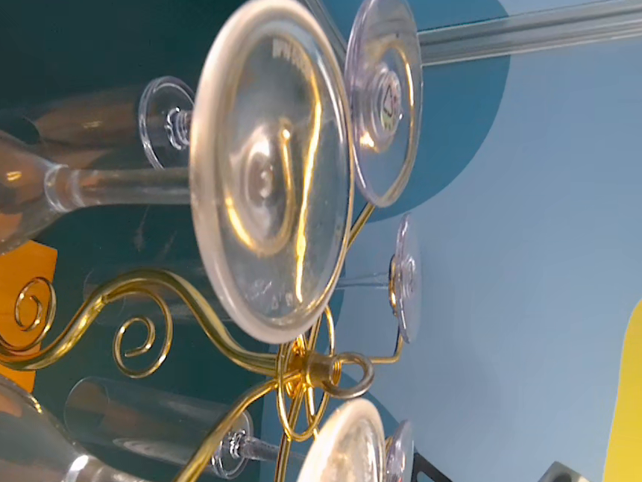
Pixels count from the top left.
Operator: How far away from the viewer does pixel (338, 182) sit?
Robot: Around 142 mm.
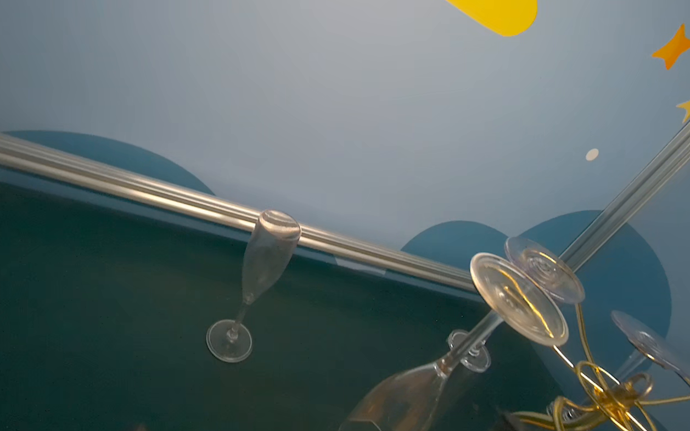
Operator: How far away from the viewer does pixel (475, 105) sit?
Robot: Around 654 mm.
